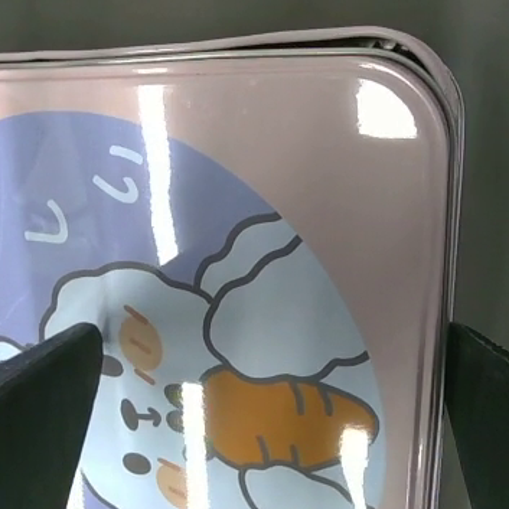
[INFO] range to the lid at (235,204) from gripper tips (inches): 1.6
